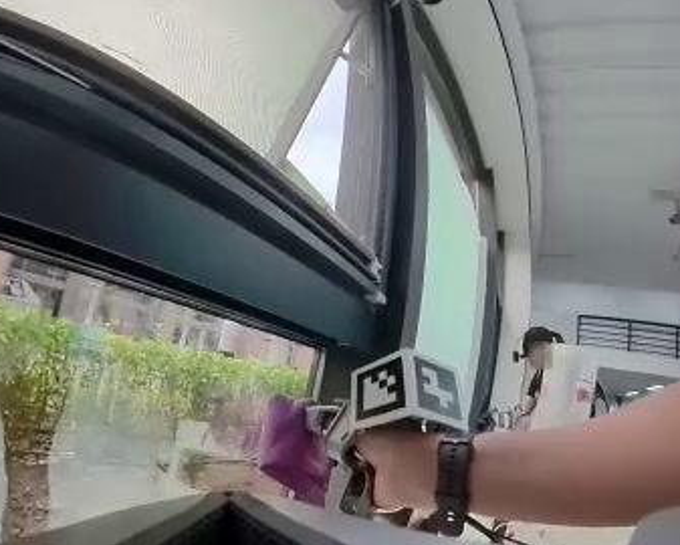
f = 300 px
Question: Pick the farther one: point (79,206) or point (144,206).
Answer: The more distant is point (144,206).

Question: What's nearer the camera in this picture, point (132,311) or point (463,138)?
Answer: Point (132,311) is nearer the lens.

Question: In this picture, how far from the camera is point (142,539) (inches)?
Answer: It's 1.8 in away.

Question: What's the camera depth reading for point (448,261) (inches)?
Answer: Around 50.4 in.

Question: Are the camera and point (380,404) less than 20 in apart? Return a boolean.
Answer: True

